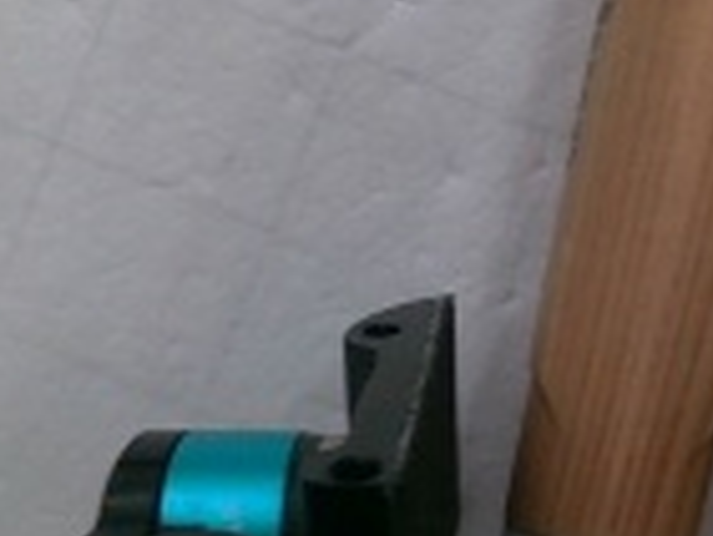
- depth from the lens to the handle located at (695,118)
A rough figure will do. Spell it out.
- Nine centimetres.
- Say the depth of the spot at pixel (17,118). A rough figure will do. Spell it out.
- Twelve centimetres.
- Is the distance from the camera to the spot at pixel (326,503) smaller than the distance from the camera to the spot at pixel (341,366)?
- Yes.
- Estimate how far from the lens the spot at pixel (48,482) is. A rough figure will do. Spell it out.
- Eleven centimetres.
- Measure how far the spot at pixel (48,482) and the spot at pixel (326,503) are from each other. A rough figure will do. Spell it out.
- Five centimetres.
